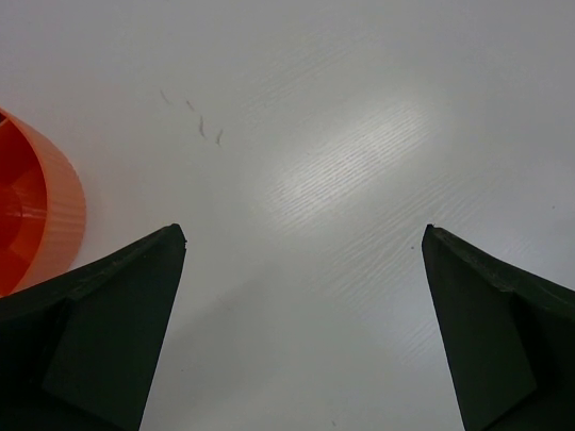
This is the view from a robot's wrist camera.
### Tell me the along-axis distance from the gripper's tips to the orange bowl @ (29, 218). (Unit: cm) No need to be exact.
10 cm

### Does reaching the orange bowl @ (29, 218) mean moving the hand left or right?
left

